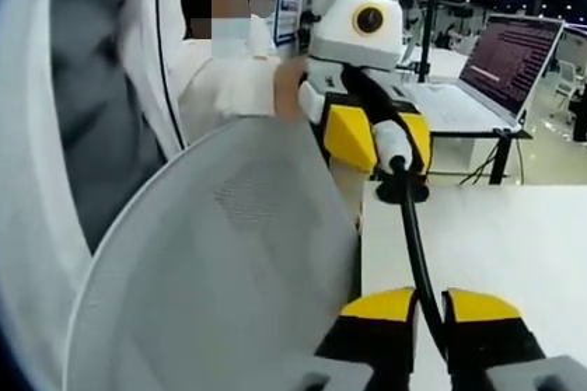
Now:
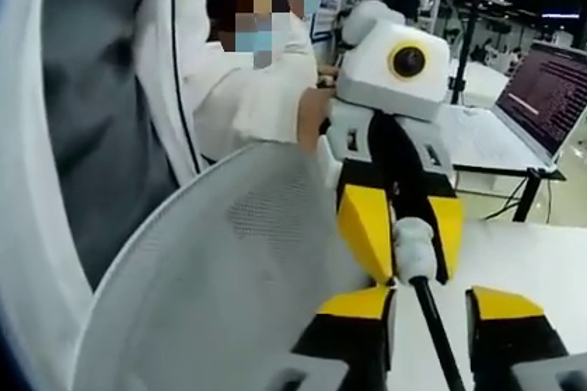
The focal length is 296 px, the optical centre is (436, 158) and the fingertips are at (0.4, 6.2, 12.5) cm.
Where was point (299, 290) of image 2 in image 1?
[285, 263]
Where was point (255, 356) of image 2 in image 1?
[249, 331]
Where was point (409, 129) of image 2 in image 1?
[375, 77]
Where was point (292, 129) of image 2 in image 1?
[269, 103]
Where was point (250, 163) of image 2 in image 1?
[232, 136]
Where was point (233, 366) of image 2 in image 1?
[228, 340]
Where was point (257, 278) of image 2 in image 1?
[245, 249]
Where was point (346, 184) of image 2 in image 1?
[331, 105]
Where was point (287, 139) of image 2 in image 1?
[266, 112]
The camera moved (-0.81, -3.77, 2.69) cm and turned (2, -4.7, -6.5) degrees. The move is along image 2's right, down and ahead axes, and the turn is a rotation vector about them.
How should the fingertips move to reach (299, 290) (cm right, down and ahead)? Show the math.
In image 1: (285, 263)
Lens distortion: too large to triangulate
Depth by eye ≈ 26.4 cm
Right of the camera ≈ -14.5 cm
Down from the camera ≈ 13.9 cm
From the fingertips = (right, down, depth) - fingertips = (-14.5, 13.9, 26.4) - (0.4, 6.2, 12.5) = (-14.9, 7.7, 13.9) cm
Would the fingertips close on that exact spot? no
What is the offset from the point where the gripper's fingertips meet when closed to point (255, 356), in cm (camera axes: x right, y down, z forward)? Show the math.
In image 1: (249, 331)
Lens distortion: too large to triangulate
Depth by eye ≈ 18.0 cm
Right of the camera ≈ -16.0 cm
Down from the camera ≈ 17.5 cm
From the fingertips = (right, down, depth) - fingertips = (-16.0, 17.5, 18.0) - (0.4, 6.2, 12.5) = (-16.4, 11.3, 5.5) cm
Would the fingertips close on that exact spot? no
